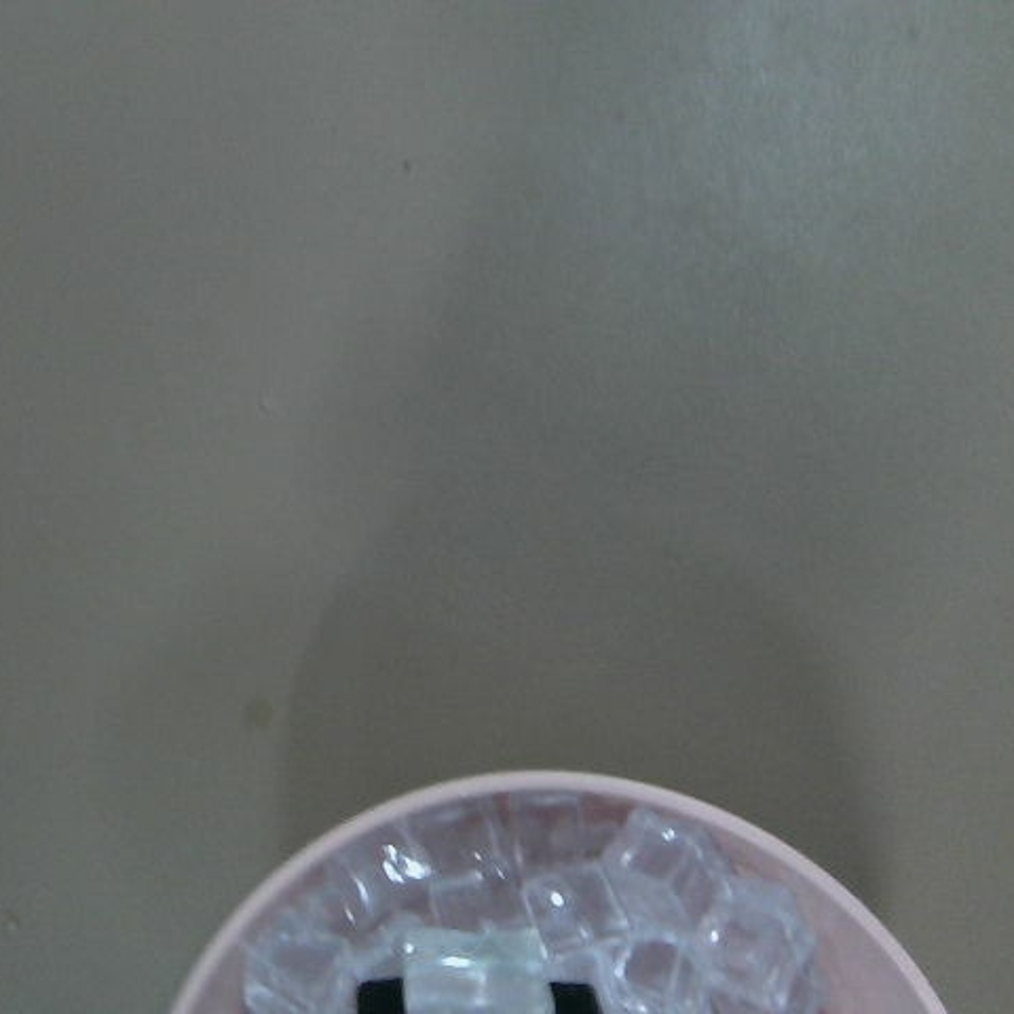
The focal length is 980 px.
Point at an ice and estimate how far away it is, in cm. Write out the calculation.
Location: (759, 945)
Edges: (700, 946), (814, 946)
Span in the image = 814 - 700 = 114 px
Physical span ≈ 2.9 cm
Depth = focal length * physical span / span in the image = 980 * 2.9 / 114 = 24.9 cm
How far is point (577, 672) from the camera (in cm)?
32.7
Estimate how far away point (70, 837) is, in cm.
33.8
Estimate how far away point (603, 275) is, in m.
0.334
